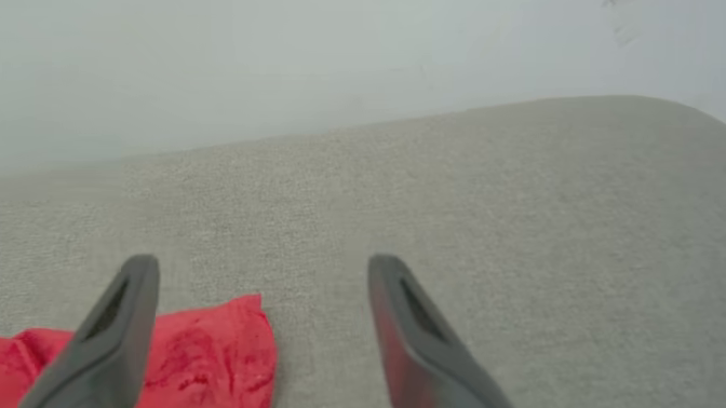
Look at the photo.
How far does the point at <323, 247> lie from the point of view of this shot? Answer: about 302mm
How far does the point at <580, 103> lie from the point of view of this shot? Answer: about 467mm
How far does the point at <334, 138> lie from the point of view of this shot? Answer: about 431mm
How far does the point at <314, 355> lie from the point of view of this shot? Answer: about 240mm
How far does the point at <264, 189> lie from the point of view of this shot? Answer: about 357mm
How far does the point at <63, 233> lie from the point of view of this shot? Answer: about 323mm
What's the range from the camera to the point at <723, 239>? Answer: about 311mm
